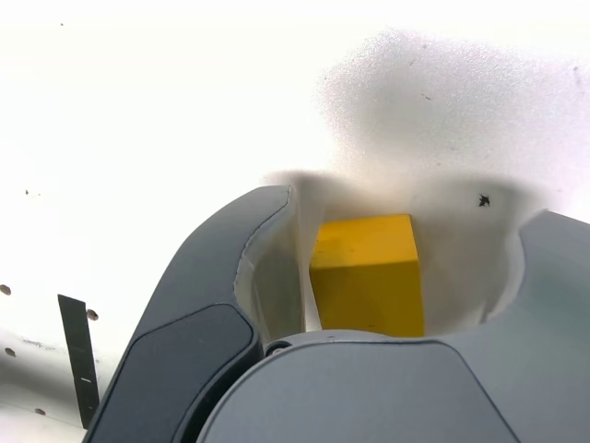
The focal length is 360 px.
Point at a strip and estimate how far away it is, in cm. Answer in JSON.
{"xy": [78, 354], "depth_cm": 25.7}
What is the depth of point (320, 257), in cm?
13.8
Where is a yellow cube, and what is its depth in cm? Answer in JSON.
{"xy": [370, 277], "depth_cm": 12.9}
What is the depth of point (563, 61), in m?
0.123
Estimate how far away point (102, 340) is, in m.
0.243
